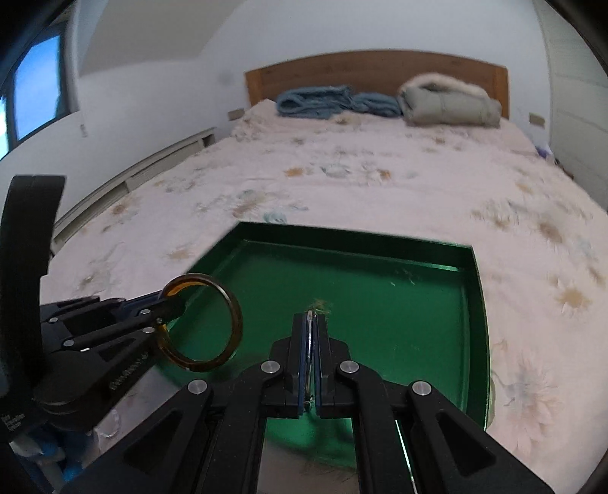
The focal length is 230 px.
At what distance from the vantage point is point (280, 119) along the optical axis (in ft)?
3.73

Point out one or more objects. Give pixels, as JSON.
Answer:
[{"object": "thin silver bangle", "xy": [311, 342]}]

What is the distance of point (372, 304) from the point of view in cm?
21.5

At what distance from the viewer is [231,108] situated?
5.149 ft

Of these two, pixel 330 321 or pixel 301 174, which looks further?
pixel 301 174

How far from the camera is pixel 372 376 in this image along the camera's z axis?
0.221 ft

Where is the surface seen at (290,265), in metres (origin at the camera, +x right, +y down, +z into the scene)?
(-0.022, 0.008, 0.277)

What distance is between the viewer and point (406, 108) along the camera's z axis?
0.91 m

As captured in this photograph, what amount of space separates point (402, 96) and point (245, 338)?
1303 mm

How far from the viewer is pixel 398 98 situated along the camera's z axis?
98.4 centimetres

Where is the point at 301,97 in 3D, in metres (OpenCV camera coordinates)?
(-0.044, -0.893, 1.069)

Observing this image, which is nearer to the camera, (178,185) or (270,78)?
(178,185)

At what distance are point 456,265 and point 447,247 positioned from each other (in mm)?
25

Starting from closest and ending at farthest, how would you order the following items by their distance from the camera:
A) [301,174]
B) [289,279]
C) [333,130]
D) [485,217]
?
1. [289,279]
2. [485,217]
3. [301,174]
4. [333,130]

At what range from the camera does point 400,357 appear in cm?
16.7

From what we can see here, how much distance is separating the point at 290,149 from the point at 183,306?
2.342 ft

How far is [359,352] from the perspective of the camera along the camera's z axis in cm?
17.8

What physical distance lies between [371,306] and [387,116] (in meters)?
1.17
